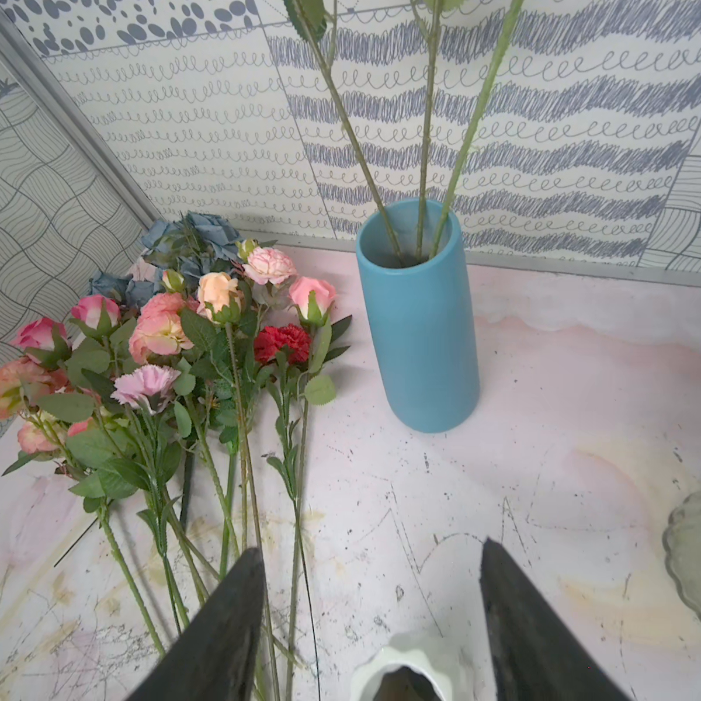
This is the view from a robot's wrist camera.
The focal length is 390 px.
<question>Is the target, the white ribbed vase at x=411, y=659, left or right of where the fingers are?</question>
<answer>The white ribbed vase at x=411, y=659? right.</answer>
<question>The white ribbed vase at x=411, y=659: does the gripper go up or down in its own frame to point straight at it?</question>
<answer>Move down.</answer>
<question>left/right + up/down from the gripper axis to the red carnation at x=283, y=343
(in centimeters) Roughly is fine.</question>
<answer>Move the gripper 10cm left and 11cm down.</answer>
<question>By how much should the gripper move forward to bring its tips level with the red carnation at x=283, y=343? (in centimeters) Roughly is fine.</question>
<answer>34cm more.</answer>
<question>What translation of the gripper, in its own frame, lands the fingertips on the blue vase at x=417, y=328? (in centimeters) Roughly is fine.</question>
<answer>You'd move 3cm right, 3cm down and 19cm forward.</answer>
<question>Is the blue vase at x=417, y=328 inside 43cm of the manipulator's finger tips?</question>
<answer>Yes</answer>
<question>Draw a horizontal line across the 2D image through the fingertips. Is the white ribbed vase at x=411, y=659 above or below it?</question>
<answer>The white ribbed vase at x=411, y=659 appears below the fingertips in the 2D image.</answer>
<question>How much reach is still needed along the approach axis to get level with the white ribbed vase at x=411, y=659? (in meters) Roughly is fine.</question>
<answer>It's 0.03m.</answer>
